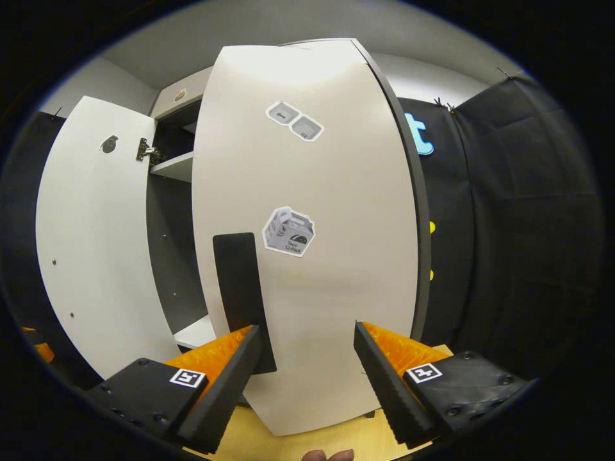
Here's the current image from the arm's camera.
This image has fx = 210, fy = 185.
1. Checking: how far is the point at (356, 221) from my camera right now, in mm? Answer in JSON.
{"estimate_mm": 250}
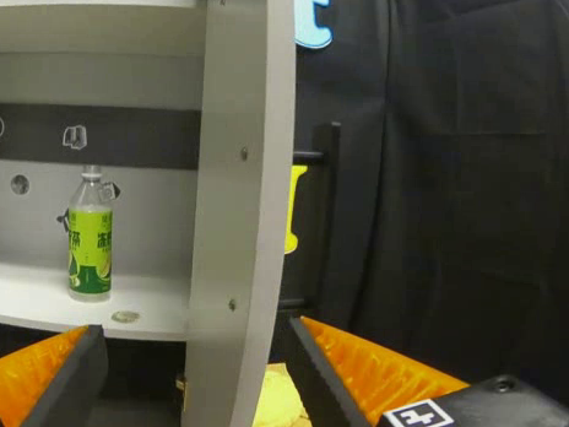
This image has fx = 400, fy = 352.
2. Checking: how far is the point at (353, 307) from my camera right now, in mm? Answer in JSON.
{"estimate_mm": 1316}
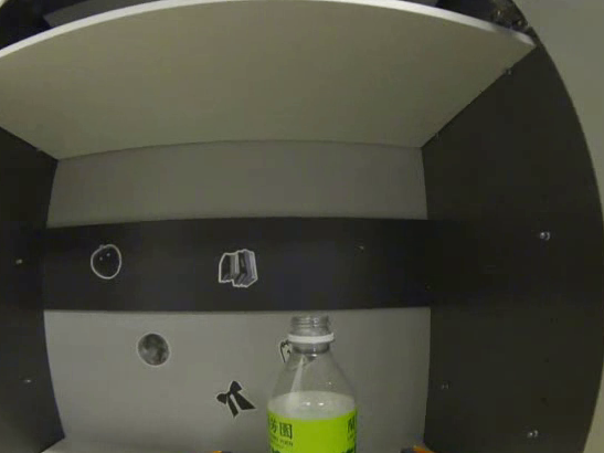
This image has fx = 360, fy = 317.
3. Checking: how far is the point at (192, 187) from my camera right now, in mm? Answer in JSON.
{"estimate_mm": 422}
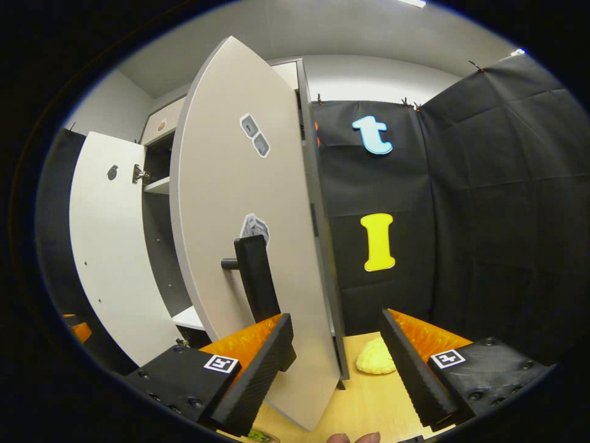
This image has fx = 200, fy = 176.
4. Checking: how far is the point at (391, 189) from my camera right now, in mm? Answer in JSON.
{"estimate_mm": 933}
